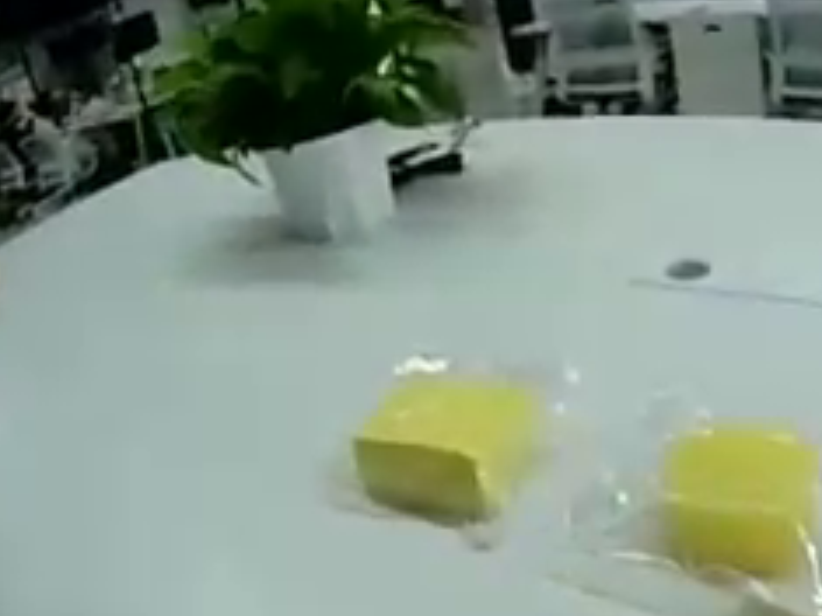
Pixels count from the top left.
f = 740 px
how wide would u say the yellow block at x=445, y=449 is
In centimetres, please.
10.2 centimetres
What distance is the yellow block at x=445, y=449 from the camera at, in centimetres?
39.6 centimetres
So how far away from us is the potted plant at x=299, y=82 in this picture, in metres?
0.733 metres
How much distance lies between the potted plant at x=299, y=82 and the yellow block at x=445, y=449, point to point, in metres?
0.527 metres
